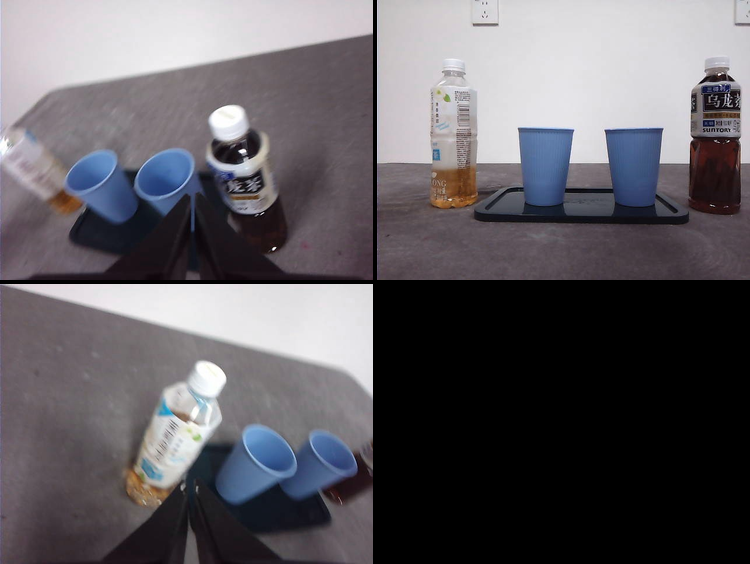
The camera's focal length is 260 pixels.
What is the forward (approach-axis) distance from the jaw tips to the dark bottle located at (244, 175) (cm)? 9.9 cm.
To get my fingers lined up with the dark bottle located at (244, 175), which way and how far do I move sideways (cm)? Right by 4.7 cm.
